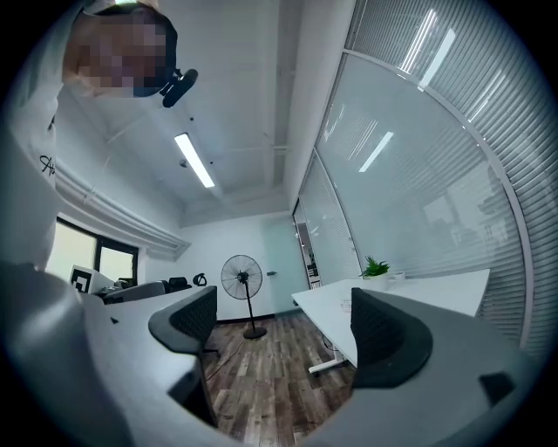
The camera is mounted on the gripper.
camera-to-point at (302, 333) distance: 1.64 metres
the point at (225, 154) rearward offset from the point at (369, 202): 1.53 metres
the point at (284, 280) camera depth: 2.74 metres
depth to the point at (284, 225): 3.15 metres
